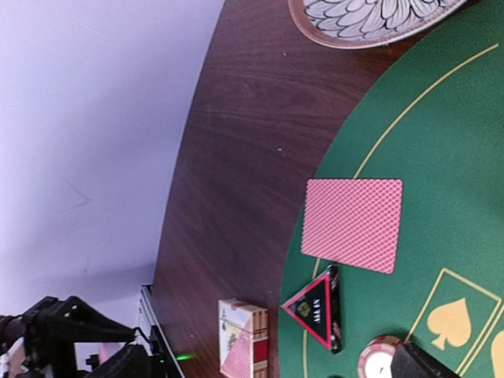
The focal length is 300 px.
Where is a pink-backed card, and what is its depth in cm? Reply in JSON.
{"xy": [352, 214], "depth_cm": 21.3}
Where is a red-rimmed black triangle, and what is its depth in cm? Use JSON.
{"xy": [313, 307], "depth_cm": 22.4}
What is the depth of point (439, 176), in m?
0.162
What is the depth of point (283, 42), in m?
0.297
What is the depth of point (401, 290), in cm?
17.6
